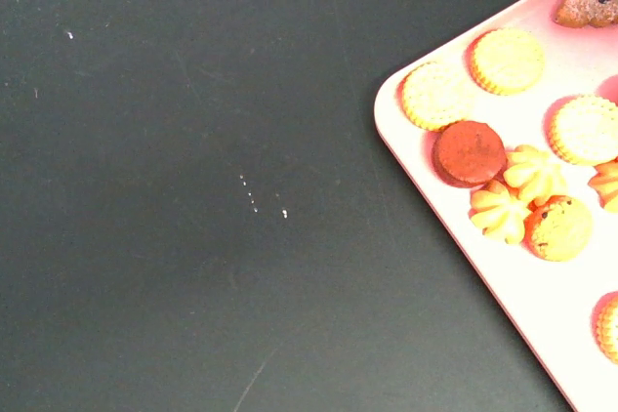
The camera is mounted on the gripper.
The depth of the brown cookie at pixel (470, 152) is 11 inches.
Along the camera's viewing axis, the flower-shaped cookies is 10 inches out.
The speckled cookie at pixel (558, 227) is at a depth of 10 inches.
